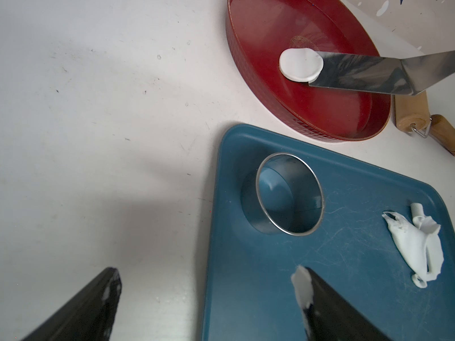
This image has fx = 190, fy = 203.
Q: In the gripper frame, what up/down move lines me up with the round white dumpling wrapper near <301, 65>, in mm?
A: 85 mm up
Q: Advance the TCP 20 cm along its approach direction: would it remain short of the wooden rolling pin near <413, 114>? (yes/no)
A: Yes
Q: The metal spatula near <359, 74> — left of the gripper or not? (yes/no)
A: No
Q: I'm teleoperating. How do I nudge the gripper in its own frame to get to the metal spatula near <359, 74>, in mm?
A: 215 mm right; 75 mm up; 238 mm forward
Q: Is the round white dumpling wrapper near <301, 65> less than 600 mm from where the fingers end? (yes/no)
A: Yes
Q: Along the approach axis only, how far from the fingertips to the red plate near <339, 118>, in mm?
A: About 223 mm
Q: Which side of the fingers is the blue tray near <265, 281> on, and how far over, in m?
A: 0.050 m right
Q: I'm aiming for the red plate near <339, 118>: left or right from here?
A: Right
